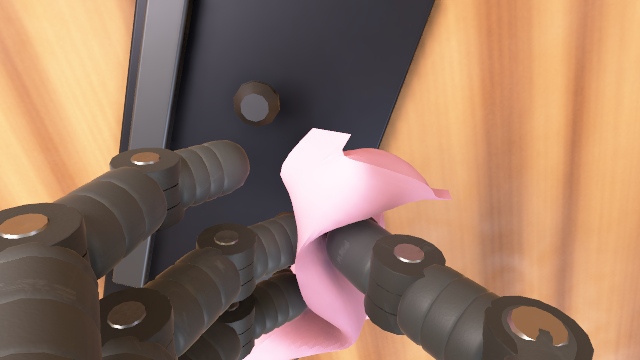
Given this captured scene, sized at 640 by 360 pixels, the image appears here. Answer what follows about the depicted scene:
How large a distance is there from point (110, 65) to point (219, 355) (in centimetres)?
16.0

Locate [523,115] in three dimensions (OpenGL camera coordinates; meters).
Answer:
(0.107, 0.034, -0.218)

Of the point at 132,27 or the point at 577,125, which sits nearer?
the point at 132,27

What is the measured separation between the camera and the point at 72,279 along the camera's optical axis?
0.207 feet

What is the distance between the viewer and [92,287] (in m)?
0.07

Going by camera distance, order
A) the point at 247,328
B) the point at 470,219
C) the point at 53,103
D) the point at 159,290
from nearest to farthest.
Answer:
the point at 159,290, the point at 247,328, the point at 53,103, the point at 470,219

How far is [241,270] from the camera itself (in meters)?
0.11

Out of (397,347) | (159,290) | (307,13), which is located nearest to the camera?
(159,290)

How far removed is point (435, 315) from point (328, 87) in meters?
0.13

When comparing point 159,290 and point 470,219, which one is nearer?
point 159,290

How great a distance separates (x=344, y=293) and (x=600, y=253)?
20.3 cm

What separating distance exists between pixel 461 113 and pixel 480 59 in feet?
0.09

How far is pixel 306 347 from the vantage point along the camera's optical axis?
0.497 feet

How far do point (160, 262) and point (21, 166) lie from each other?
0.09 meters

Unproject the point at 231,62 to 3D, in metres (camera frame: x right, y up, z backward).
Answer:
(-0.042, 0.056, -0.198)

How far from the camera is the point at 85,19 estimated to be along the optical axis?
7.76 inches

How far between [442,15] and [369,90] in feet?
0.16

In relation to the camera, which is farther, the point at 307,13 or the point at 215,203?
the point at 215,203

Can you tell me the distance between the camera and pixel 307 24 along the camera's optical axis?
191mm

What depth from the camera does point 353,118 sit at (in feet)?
0.69

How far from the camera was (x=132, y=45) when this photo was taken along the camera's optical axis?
7.66 inches

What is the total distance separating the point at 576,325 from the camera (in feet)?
0.29

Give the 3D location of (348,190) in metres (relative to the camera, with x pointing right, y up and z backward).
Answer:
(0.007, -0.003, -0.105)
